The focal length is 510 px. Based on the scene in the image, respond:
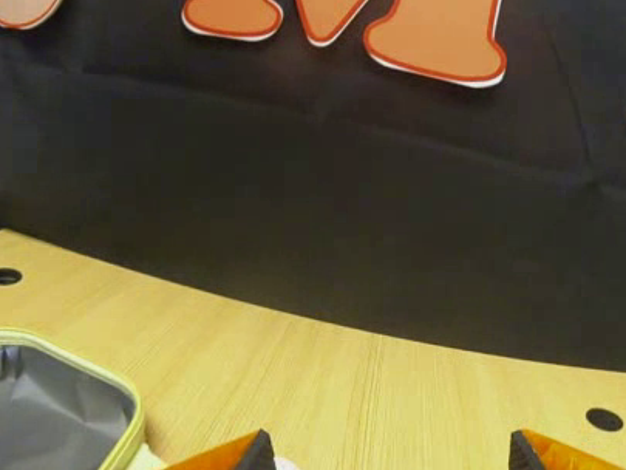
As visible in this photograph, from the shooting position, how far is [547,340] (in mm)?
601

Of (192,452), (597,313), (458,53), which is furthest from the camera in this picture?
(597,313)

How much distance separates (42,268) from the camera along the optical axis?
27.19 inches

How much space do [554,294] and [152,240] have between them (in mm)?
555

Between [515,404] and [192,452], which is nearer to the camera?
[192,452]

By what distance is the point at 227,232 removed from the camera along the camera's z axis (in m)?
0.650

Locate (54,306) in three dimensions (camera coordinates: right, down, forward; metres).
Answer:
(-0.355, 0.110, 0.602)

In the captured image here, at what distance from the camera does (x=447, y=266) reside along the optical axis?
593 mm

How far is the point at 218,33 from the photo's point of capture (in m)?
0.540

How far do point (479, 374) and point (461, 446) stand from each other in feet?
0.516

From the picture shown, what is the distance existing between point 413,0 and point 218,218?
389 millimetres

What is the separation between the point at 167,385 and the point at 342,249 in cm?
28.3

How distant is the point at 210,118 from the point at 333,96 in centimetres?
15.7

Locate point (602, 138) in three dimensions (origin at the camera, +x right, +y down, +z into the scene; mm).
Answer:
(324, -125, 481)

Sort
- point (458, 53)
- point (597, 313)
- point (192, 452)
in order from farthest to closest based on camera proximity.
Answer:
1. point (597, 313)
2. point (458, 53)
3. point (192, 452)

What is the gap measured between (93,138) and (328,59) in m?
0.356

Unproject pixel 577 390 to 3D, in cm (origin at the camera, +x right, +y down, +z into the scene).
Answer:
(35.3, 24.7, 57.5)

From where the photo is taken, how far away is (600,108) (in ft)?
1.536

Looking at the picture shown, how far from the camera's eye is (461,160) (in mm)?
535

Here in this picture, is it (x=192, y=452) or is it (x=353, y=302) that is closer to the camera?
(x=192, y=452)

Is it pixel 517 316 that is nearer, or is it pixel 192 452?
pixel 192 452

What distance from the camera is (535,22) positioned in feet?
1.477

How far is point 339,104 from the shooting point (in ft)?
1.783
